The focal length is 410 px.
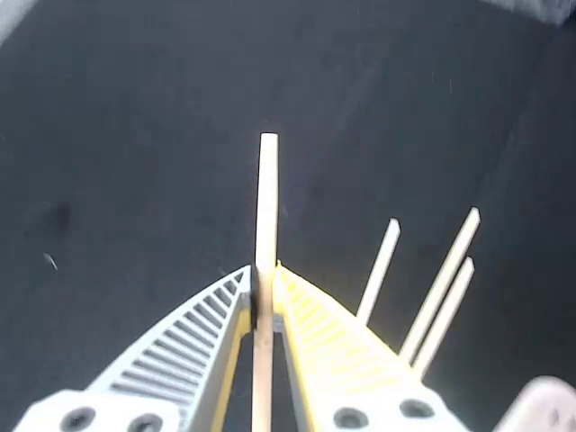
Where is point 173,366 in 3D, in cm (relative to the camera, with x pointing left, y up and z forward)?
(2.2, -3.3, 8.7)

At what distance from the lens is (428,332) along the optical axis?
10.61 inches

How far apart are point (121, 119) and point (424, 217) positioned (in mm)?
231

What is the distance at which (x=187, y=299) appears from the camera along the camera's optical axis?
0.283m

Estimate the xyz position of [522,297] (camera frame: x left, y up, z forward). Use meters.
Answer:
(-0.160, -0.057, 0.269)

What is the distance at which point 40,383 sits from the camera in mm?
281

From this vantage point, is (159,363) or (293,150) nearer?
(159,363)

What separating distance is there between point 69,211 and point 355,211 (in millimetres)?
206

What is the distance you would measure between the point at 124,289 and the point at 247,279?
194 mm

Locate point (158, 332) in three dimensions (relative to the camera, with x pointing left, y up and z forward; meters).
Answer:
(0.028, -0.029, 0.097)

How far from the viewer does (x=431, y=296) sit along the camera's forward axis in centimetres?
27.3

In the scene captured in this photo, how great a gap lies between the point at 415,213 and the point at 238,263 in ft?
0.418

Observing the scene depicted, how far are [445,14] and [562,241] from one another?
0.182 m

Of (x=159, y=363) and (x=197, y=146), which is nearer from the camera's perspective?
(x=159, y=363)

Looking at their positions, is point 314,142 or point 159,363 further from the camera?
point 314,142

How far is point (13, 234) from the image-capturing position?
299 mm

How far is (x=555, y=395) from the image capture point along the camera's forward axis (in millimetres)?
242

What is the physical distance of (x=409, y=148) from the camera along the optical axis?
290mm

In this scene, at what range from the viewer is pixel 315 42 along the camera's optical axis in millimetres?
308

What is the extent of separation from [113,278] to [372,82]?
0.764ft

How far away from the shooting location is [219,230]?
0.289 meters
